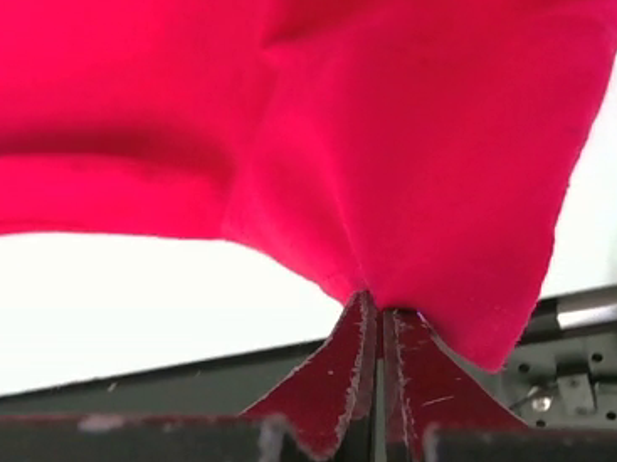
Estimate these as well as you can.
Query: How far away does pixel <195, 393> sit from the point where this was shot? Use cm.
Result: 45.8
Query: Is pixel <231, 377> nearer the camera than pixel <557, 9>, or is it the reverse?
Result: pixel <557, 9>
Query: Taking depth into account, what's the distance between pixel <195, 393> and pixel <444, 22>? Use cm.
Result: 29.9
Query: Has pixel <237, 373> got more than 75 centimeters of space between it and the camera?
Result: No.
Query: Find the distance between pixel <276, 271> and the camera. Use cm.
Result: 40.1
